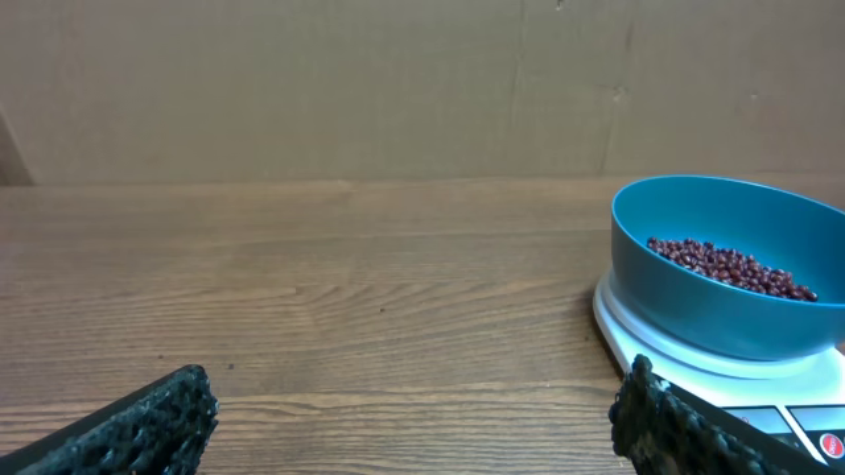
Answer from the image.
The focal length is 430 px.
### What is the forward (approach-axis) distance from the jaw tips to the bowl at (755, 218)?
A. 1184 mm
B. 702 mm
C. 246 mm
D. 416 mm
C

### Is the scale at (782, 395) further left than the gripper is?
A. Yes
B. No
B

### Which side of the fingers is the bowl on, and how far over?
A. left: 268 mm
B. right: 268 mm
B

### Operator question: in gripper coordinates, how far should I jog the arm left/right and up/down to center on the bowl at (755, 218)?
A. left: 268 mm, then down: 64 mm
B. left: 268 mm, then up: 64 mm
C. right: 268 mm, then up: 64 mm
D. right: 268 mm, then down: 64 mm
D

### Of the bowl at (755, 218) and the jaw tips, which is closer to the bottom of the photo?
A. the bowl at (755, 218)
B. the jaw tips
B

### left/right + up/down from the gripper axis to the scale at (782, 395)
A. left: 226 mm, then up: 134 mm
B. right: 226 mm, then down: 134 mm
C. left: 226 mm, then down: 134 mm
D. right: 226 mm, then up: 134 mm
B

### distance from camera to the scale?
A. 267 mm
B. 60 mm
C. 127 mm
A

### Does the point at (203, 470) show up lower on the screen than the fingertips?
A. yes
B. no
A

